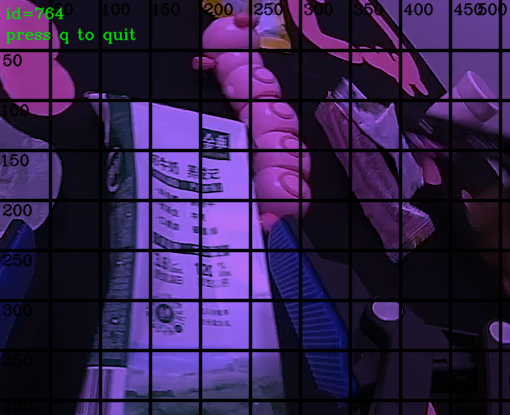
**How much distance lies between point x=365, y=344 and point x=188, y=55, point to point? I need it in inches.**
I'd say 8.6 inches.

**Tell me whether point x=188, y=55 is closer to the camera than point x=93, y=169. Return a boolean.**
false

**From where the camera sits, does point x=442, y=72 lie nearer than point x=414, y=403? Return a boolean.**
false

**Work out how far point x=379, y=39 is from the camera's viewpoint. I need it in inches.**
Approximately 18.0 inches.

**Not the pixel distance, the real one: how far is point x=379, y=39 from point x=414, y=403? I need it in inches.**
18.3 inches or so.

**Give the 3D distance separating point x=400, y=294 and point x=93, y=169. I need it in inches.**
Straight line: 7.4 inches.

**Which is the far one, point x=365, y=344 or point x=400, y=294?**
Point x=400, y=294 is further away.

